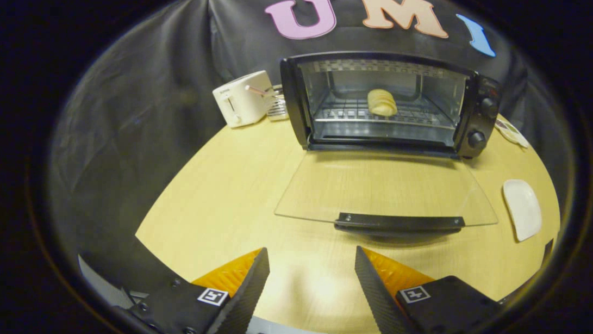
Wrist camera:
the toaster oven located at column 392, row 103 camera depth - 24cm.
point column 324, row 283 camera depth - 15cm.
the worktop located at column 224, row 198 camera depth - 29cm.
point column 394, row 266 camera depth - 9cm.
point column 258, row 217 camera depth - 24cm.
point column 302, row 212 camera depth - 23cm.
